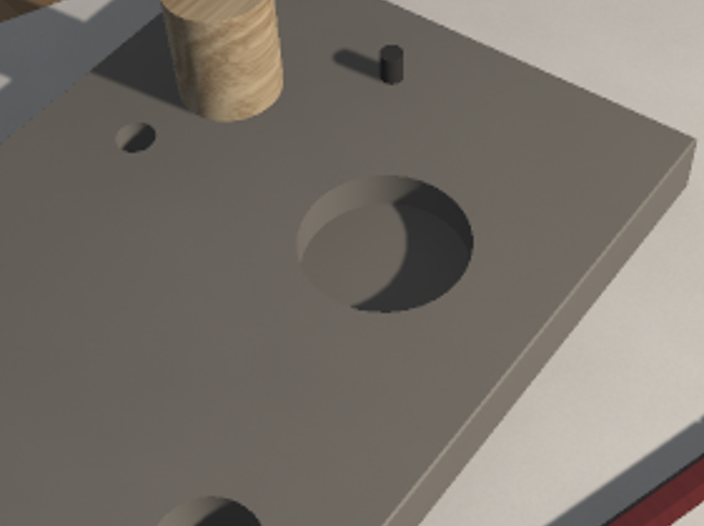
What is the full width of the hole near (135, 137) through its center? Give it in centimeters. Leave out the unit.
1
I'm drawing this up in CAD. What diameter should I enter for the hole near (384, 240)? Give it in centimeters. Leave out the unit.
4
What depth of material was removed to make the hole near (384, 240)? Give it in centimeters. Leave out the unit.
1
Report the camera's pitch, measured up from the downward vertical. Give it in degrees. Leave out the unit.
38
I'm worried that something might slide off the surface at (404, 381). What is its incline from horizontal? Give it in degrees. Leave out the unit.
0
